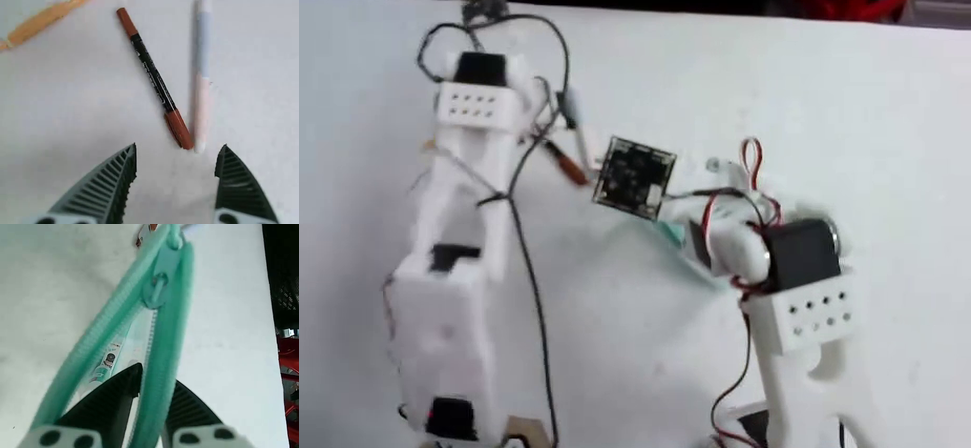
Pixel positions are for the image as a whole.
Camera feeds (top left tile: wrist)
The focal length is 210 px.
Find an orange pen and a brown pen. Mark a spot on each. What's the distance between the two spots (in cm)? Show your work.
Orange pen: pixel (40, 23), depth ≈ 17.5 cm
Brown pen: pixel (154, 79), depth ≈ 19.1 cm
Gap across the image ≈ 10.4 cm
Depth gap = 19.1 − 17.5 = 1.6 cm
Total distance = √(gap across the image² + depth gap²) = √(10.4² + 1.6²) = 10.5 cm
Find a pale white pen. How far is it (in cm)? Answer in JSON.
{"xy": [201, 83], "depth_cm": 20.0}
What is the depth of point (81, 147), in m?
0.198
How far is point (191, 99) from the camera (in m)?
0.204
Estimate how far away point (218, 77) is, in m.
0.203
